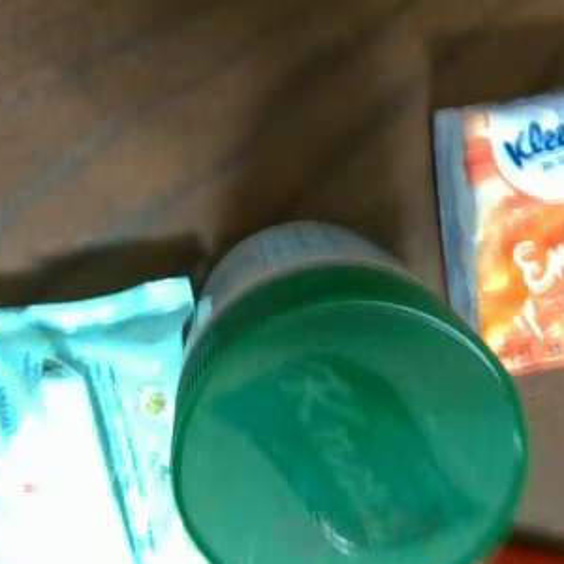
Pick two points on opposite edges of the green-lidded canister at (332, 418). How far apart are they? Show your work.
Actual size ≈ 6.3 cm
Opposite edges: (178, 406), (525, 435)
Size in the image = √((525 - 178)² + (435 - 406)²) = 348 px
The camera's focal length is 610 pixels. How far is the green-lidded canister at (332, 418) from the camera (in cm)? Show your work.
Distance = focal length · actual size / size in the image = 610 · 6.3 / 348 = 11.0 cm
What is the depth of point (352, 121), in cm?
17.6
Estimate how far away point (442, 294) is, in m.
0.190
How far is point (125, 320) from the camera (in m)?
0.169
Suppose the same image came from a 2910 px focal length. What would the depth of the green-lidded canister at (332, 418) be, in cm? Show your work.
Distance = focal length · actual size / size in the image = 2910 · 6.3 / 348 = 52.7 cm
